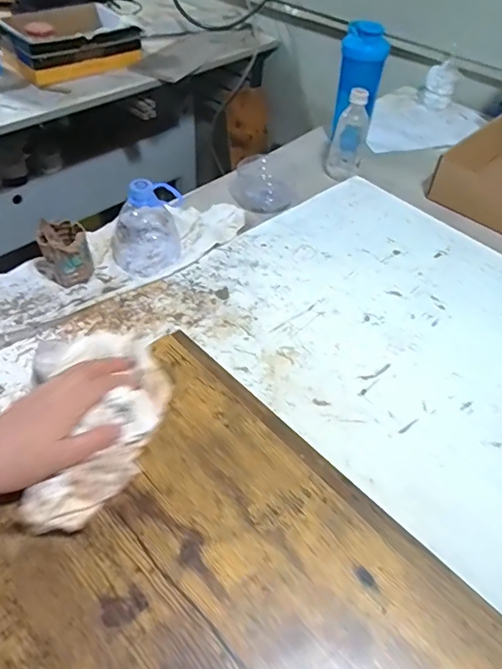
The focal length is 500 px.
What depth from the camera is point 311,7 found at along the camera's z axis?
1.494 meters

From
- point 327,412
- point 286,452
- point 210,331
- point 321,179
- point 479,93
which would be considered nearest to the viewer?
point 286,452

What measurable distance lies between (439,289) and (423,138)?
519mm

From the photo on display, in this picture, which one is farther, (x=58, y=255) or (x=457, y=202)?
(x=457, y=202)

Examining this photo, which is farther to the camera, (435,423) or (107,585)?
(435,423)

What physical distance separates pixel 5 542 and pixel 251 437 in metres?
0.207

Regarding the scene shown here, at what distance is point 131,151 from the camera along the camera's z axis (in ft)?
6.139

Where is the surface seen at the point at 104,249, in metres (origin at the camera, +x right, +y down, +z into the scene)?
(-0.231, -0.134, 0.793)

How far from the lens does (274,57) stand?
1.619 m

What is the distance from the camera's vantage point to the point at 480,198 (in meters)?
0.928

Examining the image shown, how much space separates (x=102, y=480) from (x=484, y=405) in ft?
1.549

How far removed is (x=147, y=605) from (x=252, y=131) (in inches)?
64.36

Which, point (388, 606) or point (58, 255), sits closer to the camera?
point (388, 606)

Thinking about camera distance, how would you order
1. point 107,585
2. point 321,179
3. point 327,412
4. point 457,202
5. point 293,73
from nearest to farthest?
point 107,585 → point 327,412 → point 457,202 → point 321,179 → point 293,73

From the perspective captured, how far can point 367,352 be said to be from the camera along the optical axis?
0.679 metres

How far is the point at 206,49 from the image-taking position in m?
1.490

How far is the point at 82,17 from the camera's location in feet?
4.549

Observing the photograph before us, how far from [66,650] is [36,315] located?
47.5 centimetres

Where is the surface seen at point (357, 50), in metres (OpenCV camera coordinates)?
(0.199, -0.530, 0.939)

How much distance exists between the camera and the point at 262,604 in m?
0.353

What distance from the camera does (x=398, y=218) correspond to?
2.970ft

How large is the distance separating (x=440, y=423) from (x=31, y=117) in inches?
45.42

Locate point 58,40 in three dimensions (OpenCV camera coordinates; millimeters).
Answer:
(-491, -753, 1286)
